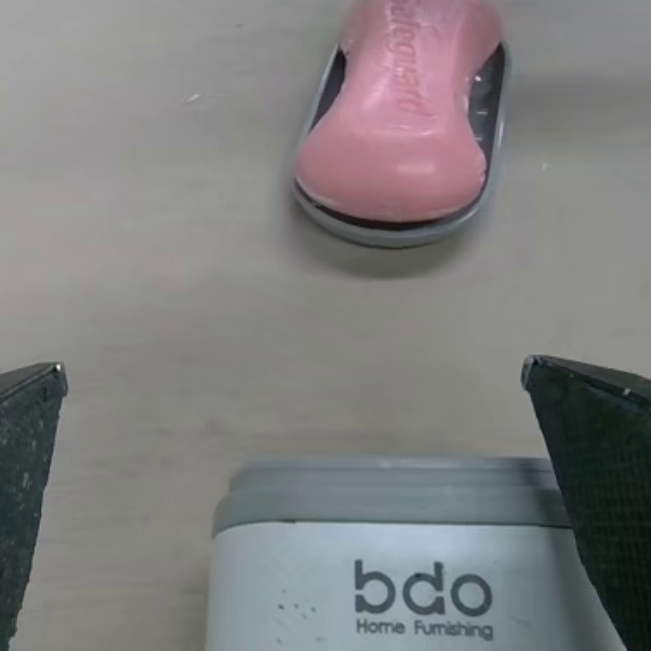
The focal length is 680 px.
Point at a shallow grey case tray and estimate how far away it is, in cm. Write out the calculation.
Position in the image: (407, 491)
Edge pixels: (225, 497), (557, 489)
Span in the image = sqrt((557 - 225)^2 + (497 - 489)^2) = 332 px
Actual span ≈ 5.2 cm
Depth = focal length * actual span / span in the image = 680 * 5.2 / 332 = 10.7 cm
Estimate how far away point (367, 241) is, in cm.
18.2
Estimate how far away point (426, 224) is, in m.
0.18
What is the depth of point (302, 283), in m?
0.18
